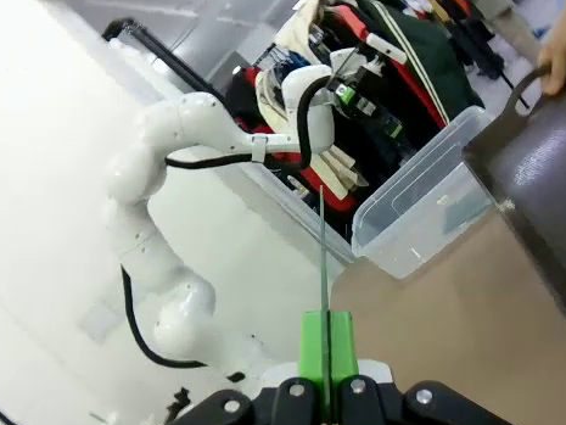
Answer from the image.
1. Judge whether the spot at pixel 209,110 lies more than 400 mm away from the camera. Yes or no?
Yes
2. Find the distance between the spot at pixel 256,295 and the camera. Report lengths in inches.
Approx. 81.5 in
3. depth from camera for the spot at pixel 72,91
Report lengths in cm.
Approx. 187.4 cm
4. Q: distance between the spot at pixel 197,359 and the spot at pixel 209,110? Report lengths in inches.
Approx. 21.0 in
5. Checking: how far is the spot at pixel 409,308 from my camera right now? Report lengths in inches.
Approx. 25.8 in
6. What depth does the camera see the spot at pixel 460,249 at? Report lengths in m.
Approx. 0.659 m
